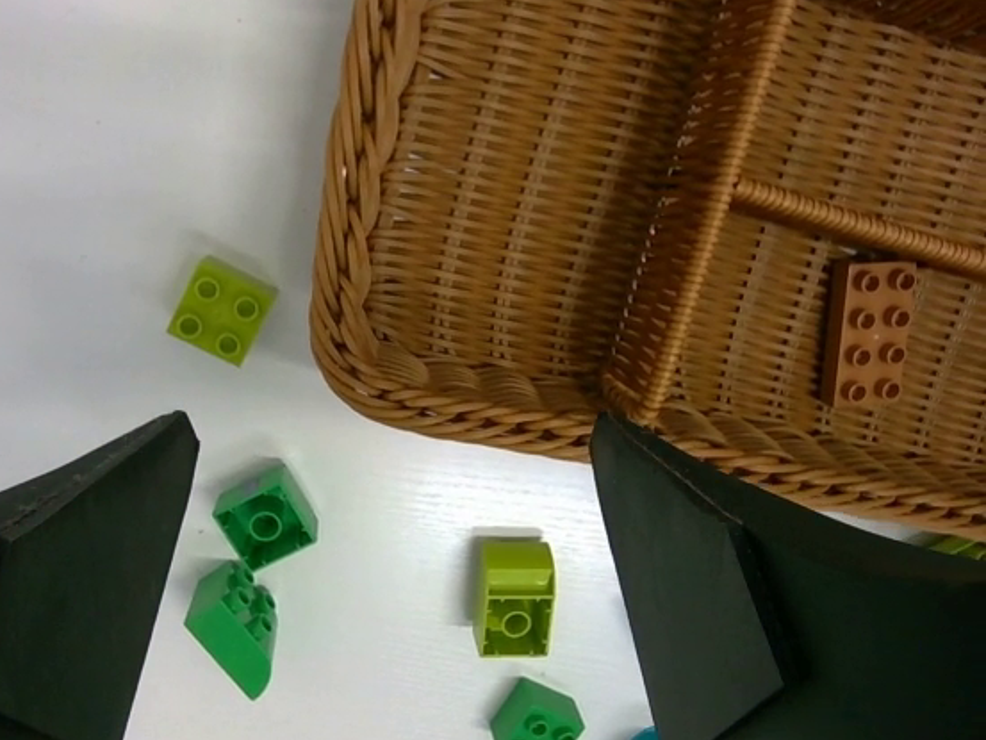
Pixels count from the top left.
Suppose the camera faces due south. Is the orange-brown lego at (872, 295) on the east or west side of the lime green brick at (223, 309)?
A: west B: east
Answer:
A: west
Consider two statements: the lime green brick at (223, 309) is to the right of the orange-brown lego at (872, 295), and the lime green brick at (223, 309) is to the left of the orange-brown lego at (872, 295). Which statement fails, the first claim or the second claim?
A: the second claim B: the first claim
Answer:
B: the first claim
